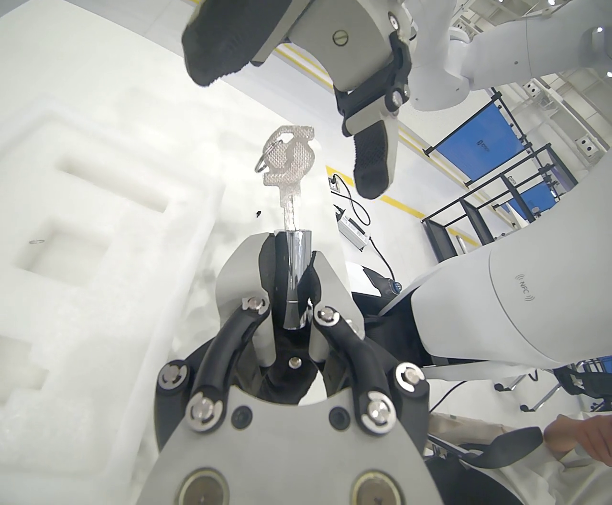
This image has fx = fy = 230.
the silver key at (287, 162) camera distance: 10.8 centimeters
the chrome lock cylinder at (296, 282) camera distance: 10.6 centimeters
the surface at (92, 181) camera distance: 21.5 centimeters
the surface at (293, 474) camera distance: 4.7 centimeters
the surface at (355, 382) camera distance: 6.4 centimeters
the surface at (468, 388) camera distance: 159.7 centimeters
